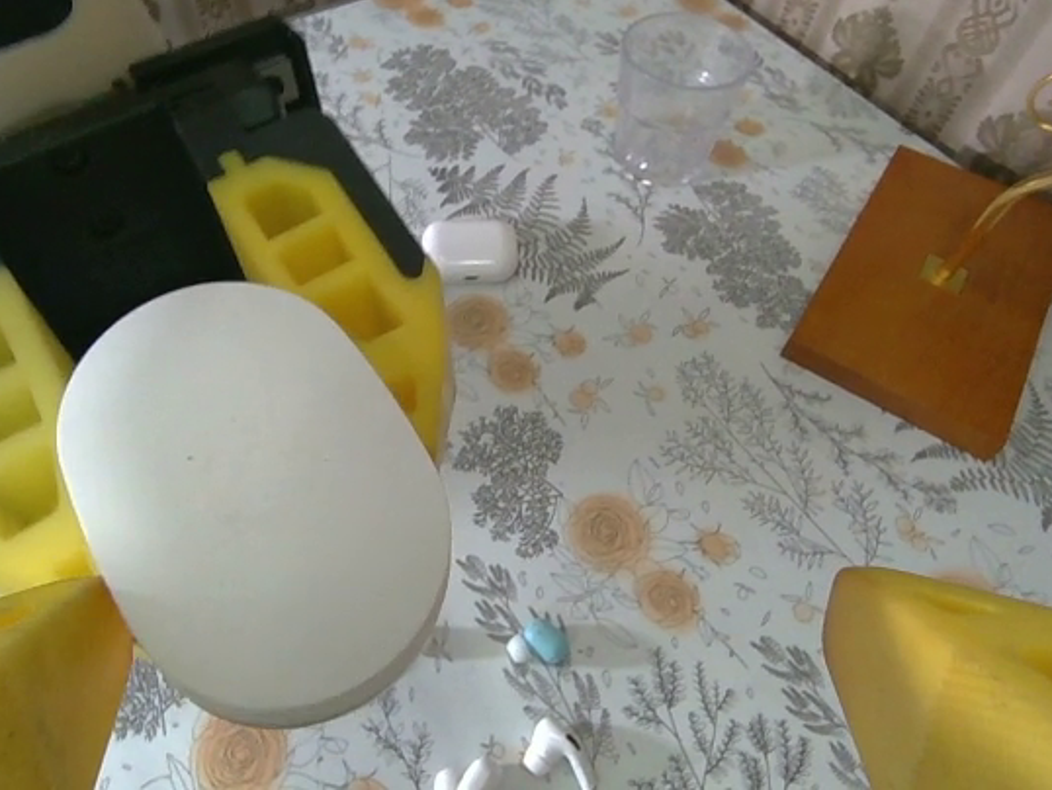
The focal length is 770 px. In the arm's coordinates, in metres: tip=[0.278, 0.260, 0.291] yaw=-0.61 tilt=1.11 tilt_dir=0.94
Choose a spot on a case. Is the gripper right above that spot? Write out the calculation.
Case: pixel (259, 497)
Spot straight below the gripper: (478, 611)
Error right in the picture ~ -0.026 m
Error up in the picture ~ 0.009 m
Picture right, in the arm's axes = (cos(yaw), sin(yaw)) = (cos(-0.61), sin(-0.61)) = (0.820, -0.573)
Picture up, in the arm's axes = (-sin(yaw), cos(yaw)) = (0.573, 0.820)
Move = error right * picture right + error up * picture up = -0.026 * (0.820, -0.573) + 0.009 * (0.573, 0.820) = (-0.016, 0.022) m
Target = tip + move = (0.278, 0.260) + (-0.016, 0.022) = (0.262, 0.282) m
Distance to move = sqrt((-0.016)**2 + 0.022**2) = 0.027 m
Lined up (within 0.02 m)? 0.027 >= 0.02, so no
